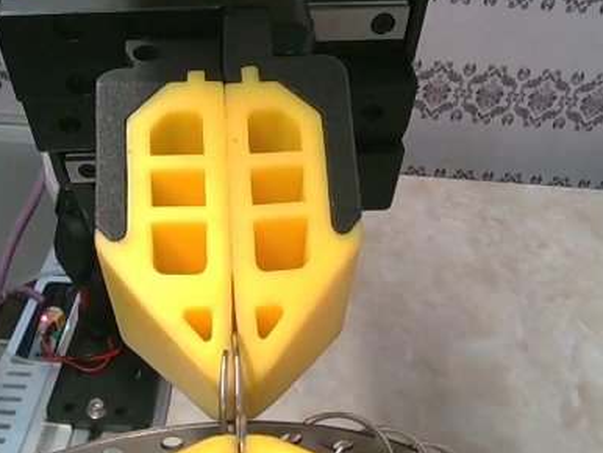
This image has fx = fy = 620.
Which is at less depth: pixel (575, 125) or pixel (541, 374)?

The closer one is pixel (541, 374).

Next, the distance between pixel (397, 411) and pixel (163, 250). Give it in centimeters.

That's roughly 36.1cm.

Camera distance of pixel (163, 250)? Give it in centimeters.

It's roughly 11.6cm from the lens.

From the camera's point of view, is pixel (110, 261) or pixel (397, 411) farther away?

Pixel (397, 411) is farther.

What's the camera's distance to pixel (250, 408)? Give it in centimeters.

Roughly 10.8cm.

